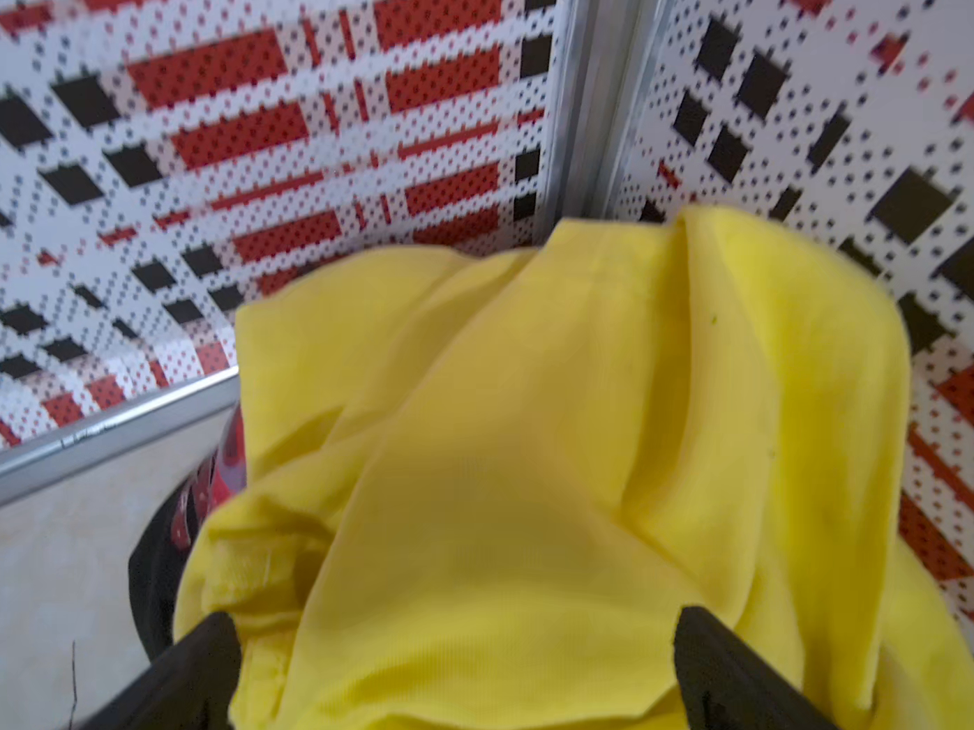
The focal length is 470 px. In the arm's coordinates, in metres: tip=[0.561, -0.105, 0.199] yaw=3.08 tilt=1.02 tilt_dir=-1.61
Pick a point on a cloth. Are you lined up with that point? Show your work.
Cloth: pixel (153, 587)
Spot straight below the gripper: (464, 654)
Error right in the picture ≈ -0.165 m
Error up in the picture ≈ 0.034 m
Picture right, in the arm's axes = (cos(yaw), sin(yaw)) = (cos(3.08), sin(3.08)) = (-0.998, 0.062)
Picture up, in the arm's axes = (-sin(yaw), cos(yaw)) = (-0.062, -0.998)
Move = error right · picture right + error up · picture up = -0.165 · (-0.998, 0.062) + 0.034 · (-0.062, -0.998) = (0.163, -0.044) m
New position = tip + move = (0.561, -0.105) + (0.163, -0.044) = (0.724, -0.149) m
Distance to move = √(0.163² + (-0.044)²) = 0.169 m
Lined up (within 0.02 m)? 0.169 ≥ 0.02, so no
